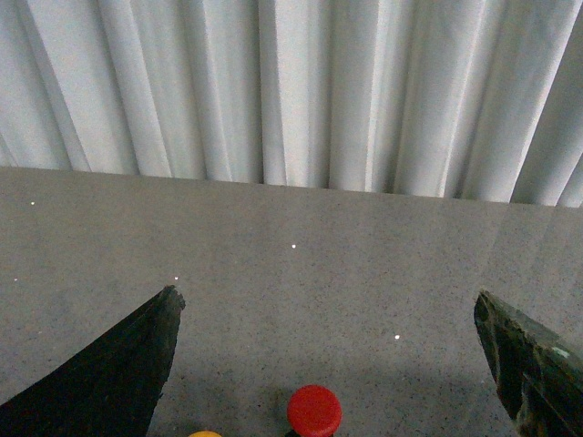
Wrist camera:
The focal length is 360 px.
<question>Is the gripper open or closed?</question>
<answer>It is open.</answer>
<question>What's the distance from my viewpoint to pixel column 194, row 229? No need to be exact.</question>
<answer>Somewhere near 0.59m.</answer>
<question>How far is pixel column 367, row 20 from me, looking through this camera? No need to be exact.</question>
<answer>0.53m.</answer>
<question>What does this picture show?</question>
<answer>A plain grey-brown surface with a pale pleated curtain behind it, two dark gripper fingers at the sides, and a round red object and part of a yellow-orange one at the bottom edge.</answer>
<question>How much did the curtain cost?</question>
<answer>I can't tell its price from a photo.</answer>
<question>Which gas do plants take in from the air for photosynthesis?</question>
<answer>They take in carbon dioxide.</answer>
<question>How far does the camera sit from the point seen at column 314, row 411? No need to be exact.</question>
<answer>About 0.24m from the camera.</answer>
